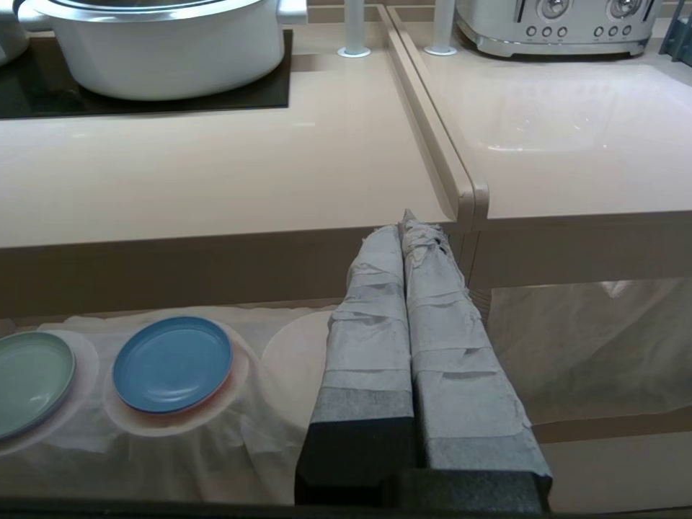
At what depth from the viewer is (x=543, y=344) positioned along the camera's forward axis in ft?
2.440

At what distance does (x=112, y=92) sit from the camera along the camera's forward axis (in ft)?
2.091

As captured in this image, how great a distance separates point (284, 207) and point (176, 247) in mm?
108

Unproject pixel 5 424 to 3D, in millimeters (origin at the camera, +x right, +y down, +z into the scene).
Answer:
(-545, 265, 750)

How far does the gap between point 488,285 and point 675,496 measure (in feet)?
2.922

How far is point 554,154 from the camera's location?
53.4 cm

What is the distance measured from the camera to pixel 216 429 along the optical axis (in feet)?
2.465

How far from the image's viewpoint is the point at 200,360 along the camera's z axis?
82.9 centimetres

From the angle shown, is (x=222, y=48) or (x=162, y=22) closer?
(x=162, y=22)

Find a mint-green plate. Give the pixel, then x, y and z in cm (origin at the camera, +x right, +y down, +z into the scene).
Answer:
[7, 385], at (-57.9, 21.6, 80.2)

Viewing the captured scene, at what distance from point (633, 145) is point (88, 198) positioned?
62.1 centimetres

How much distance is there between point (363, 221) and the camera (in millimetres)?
440

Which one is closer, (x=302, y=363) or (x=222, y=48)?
(x=222, y=48)

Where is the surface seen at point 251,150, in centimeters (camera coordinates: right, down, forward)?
(-11.2, -12.8, 54.9)

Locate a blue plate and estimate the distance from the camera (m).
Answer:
(171, 362), 0.829 m

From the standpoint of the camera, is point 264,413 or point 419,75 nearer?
point 419,75

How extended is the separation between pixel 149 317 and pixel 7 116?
1.383 ft

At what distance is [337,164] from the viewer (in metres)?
0.520

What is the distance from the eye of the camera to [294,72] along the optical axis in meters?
0.736
